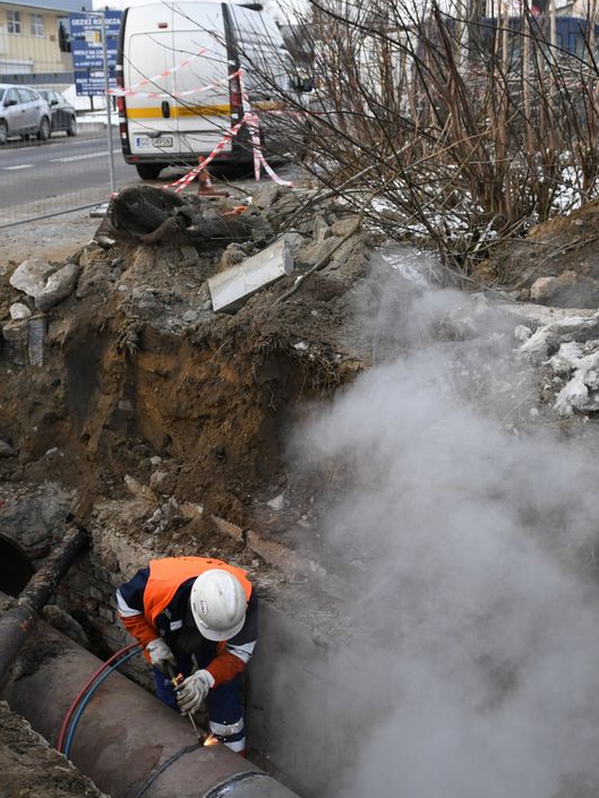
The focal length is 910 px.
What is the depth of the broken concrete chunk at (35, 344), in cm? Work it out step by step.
Endpoints: (37, 316), (35, 366)
Real size ≈ 33.3 cm
Size in the image = √((37 − 35)² + (366 − 316)²) = 50 px
Distance from the camera = focal length × real size ÷ size in the image = 910 × 33.3 ÷ 50 = 606.1 cm
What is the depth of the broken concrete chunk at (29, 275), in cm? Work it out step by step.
Endpoints: (42, 259), (24, 293)
Real size ≈ 26.8 cm
Size in the image = √((42 − 24)² + (293 − 259)²) = 38 px
Distance from the camera = focal length × real size ÷ size in the image = 910 × 26.8 ÷ 38 = 641.8 cm
